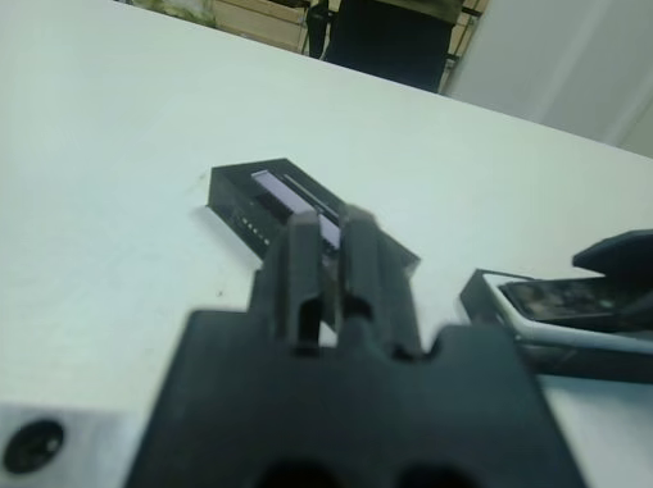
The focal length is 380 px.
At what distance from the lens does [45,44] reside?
14.47 inches

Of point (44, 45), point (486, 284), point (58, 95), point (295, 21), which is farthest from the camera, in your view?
point (295, 21)

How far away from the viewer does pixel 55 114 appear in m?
0.27

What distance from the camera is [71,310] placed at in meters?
0.15

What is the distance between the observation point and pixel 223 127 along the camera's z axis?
1.056 feet

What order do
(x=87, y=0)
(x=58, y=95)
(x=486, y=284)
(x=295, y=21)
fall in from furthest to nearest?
(x=295, y=21)
(x=87, y=0)
(x=58, y=95)
(x=486, y=284)

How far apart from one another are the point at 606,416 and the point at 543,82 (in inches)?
108.07

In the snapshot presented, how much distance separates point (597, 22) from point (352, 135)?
8.559 ft

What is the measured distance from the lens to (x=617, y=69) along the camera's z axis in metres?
2.24

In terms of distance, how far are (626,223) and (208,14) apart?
2.52 metres

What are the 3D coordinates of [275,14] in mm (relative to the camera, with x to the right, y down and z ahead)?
(-327, -1464, 2426)

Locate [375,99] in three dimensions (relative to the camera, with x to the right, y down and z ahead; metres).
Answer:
(0.066, -0.195, 0.510)

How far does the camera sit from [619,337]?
181 millimetres

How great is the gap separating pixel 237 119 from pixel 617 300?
1.012 feet

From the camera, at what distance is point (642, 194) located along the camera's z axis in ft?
1.60

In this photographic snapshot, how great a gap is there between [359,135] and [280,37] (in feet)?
8.11

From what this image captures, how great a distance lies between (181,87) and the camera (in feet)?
1.21

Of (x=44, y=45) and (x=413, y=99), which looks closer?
(x=44, y=45)

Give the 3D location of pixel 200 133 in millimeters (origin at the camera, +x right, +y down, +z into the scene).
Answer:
(-100, -88, 302)

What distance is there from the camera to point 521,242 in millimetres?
296

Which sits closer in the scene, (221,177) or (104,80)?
(221,177)

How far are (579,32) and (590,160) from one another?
2.26m

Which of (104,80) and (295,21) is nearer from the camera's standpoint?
(104,80)
